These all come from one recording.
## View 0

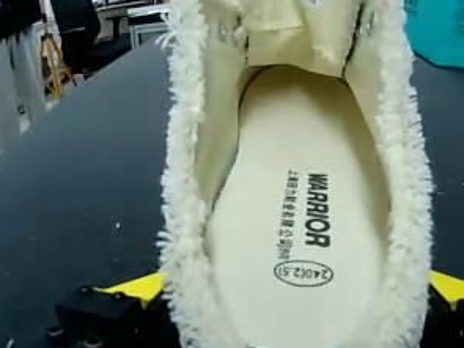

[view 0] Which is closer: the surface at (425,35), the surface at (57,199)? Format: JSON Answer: {"answer": "surface at (57,199)"}
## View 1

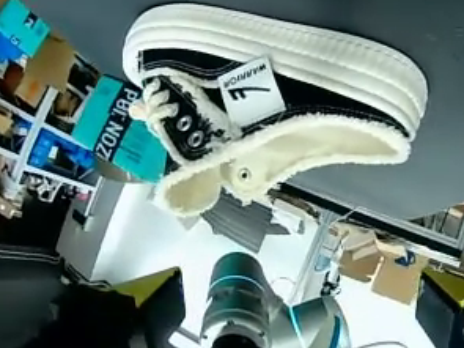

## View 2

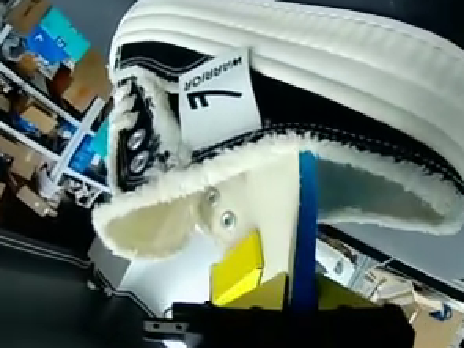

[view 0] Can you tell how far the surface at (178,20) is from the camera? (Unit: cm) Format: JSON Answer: {"answer_cm": 10.3}
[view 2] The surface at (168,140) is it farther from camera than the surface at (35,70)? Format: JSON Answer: {"answer": false}
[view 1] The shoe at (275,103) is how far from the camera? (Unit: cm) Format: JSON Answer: {"answer_cm": 18.0}
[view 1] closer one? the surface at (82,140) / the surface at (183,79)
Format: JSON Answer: {"answer": "surface at (183,79)"}
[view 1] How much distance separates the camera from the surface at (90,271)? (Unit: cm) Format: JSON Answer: {"answer_cm": 411.2}
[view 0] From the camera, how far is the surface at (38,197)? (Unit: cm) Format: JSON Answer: {"answer_cm": 18.4}
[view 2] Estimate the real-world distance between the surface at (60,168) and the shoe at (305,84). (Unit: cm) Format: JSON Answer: {"answer_cm": 333.1}
